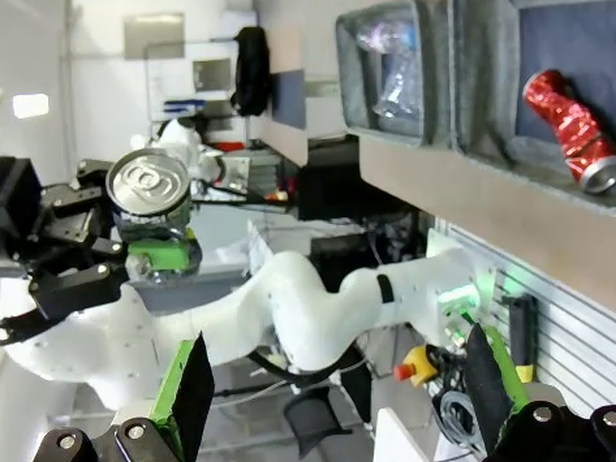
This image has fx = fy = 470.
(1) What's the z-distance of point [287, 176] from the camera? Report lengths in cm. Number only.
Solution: 207
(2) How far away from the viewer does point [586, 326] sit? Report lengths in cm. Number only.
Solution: 60
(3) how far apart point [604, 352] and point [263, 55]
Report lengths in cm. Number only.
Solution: 198
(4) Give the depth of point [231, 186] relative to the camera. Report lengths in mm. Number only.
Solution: 2173
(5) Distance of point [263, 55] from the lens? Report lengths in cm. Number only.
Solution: 215
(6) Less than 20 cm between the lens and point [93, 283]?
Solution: No.
